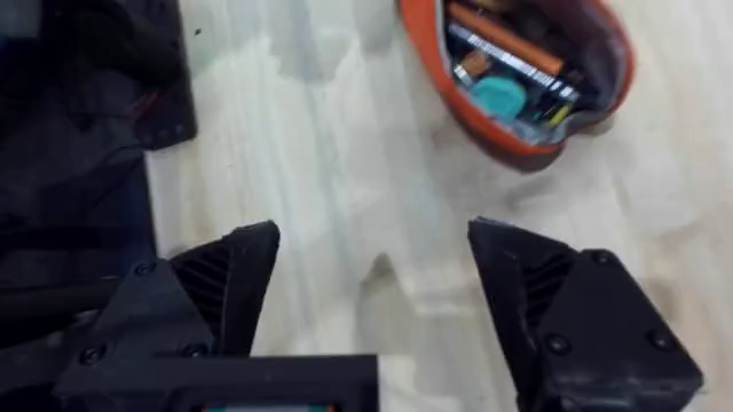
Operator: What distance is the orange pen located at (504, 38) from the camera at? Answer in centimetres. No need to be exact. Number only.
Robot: 33
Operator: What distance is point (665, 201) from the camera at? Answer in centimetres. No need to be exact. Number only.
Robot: 33
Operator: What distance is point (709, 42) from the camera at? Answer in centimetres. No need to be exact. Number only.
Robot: 33
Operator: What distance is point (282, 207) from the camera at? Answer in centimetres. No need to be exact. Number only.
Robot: 42
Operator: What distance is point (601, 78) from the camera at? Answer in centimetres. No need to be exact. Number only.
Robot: 30
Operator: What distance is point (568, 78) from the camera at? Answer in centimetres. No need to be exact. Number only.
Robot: 31
